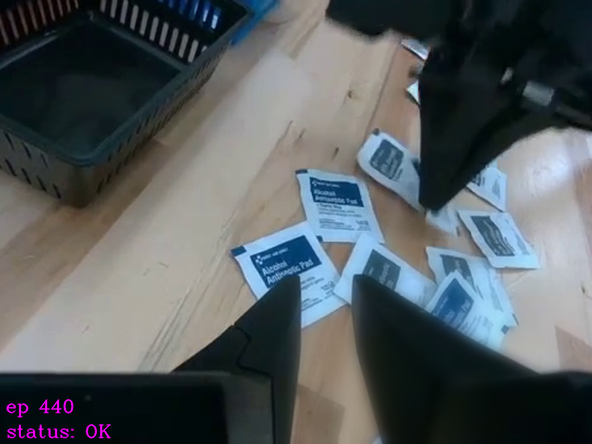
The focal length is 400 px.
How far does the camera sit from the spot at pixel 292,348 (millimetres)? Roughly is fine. 79
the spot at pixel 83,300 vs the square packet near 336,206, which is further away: square packet near 336,206
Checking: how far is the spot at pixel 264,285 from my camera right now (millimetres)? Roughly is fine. 193
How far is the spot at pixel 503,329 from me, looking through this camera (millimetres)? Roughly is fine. 238
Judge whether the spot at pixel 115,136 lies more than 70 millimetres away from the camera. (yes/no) yes
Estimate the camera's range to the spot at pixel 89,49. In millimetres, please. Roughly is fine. 233
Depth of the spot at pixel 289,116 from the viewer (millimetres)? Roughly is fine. 274
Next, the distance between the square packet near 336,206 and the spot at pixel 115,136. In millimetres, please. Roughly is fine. 136
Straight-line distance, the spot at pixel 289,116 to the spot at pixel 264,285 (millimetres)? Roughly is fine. 132
